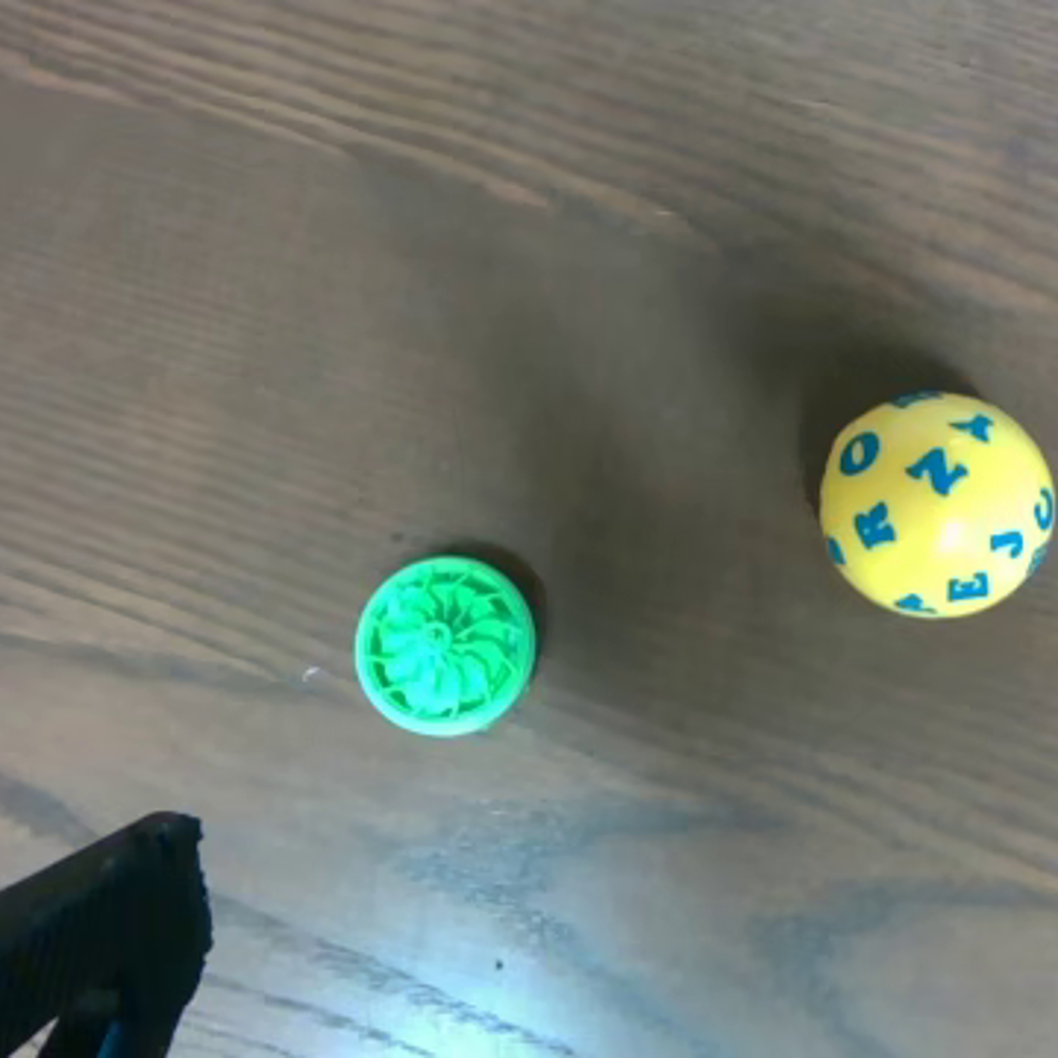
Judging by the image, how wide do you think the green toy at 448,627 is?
5.1 centimeters
